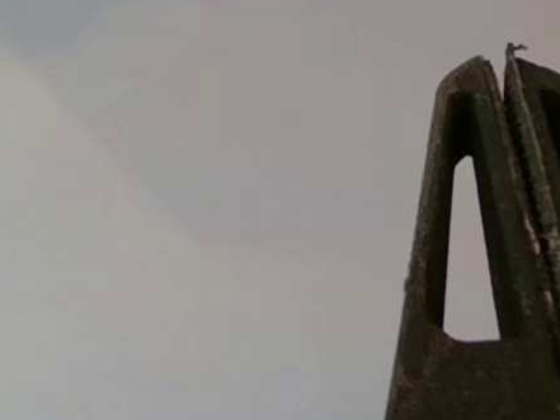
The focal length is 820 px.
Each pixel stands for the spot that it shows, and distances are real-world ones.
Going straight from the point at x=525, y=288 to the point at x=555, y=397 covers 14 millimeters.
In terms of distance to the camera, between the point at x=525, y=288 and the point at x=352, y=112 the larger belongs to the point at x=352, y=112.
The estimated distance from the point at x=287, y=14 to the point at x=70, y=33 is 79 millimeters.
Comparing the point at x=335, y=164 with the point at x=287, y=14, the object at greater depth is the point at x=335, y=164.
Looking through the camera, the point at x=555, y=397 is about 76 millimeters away.
